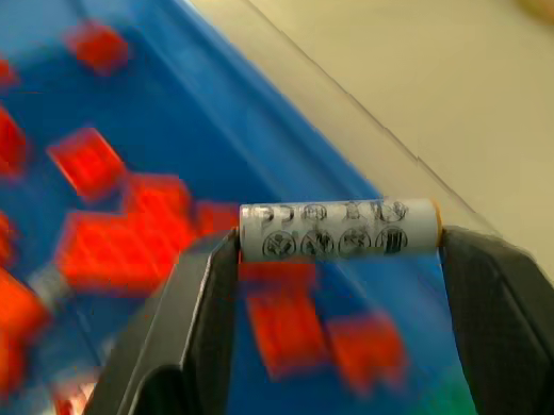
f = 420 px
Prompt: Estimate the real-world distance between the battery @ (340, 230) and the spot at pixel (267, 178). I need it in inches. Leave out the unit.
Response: 5.6

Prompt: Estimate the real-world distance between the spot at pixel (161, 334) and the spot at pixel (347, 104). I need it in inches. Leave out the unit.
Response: 9.7

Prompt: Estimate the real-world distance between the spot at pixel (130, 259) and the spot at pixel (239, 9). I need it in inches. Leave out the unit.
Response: 9.3

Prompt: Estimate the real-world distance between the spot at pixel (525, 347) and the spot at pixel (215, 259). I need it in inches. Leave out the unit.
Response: 2.1

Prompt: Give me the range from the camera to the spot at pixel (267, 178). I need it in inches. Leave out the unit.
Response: 9.3

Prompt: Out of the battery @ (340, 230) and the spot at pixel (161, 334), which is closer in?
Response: spot at pixel (161, 334)

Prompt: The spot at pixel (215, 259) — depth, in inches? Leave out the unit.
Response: 3.2

